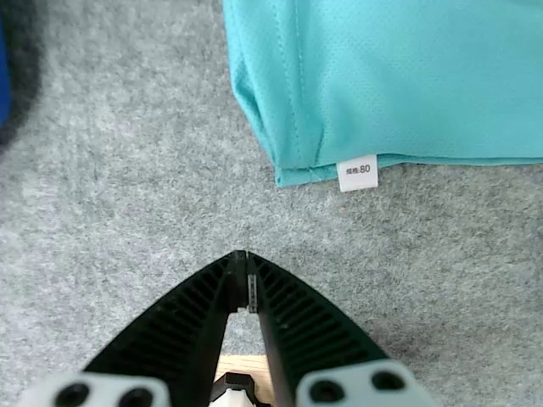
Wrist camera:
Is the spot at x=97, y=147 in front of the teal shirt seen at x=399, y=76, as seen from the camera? No
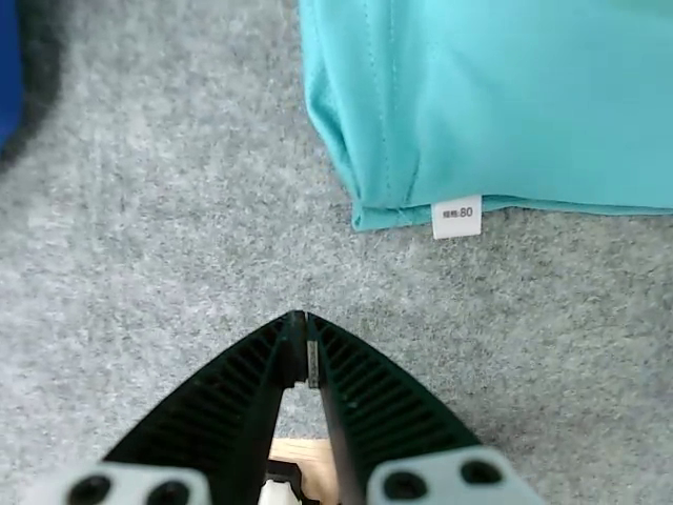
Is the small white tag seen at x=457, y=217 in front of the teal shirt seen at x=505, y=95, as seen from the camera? No
